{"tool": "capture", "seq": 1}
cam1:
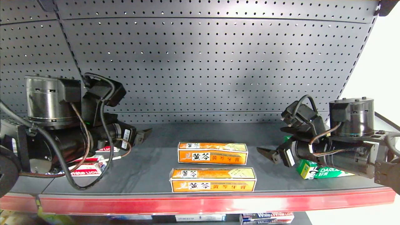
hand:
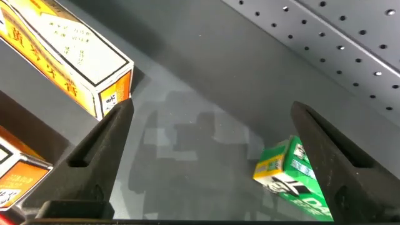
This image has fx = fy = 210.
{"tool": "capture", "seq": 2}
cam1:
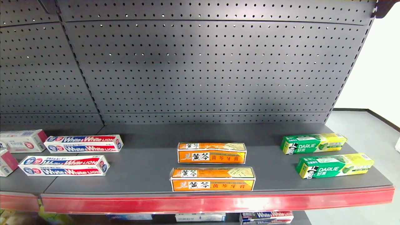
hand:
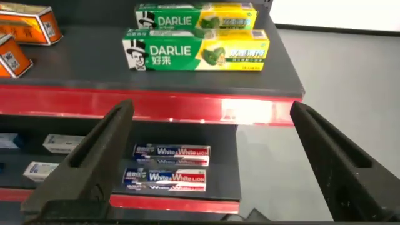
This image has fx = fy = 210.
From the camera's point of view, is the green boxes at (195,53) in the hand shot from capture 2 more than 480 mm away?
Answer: No.
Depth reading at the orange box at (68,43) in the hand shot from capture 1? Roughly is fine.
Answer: 143 mm.
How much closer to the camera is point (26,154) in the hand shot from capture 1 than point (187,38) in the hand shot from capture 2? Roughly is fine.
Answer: 123 mm.
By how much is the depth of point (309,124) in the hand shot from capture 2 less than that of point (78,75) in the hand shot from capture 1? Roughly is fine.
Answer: 33 mm.
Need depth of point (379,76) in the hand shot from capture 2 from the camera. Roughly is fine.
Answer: 1569 mm.
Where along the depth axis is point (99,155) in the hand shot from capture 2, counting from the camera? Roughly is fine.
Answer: 82 mm.
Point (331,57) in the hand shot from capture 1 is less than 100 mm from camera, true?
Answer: No.
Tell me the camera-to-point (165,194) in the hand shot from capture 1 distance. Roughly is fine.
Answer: 172 mm.
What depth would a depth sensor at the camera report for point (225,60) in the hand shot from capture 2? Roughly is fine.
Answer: 275 mm.
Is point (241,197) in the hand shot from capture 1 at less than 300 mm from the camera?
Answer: Yes.
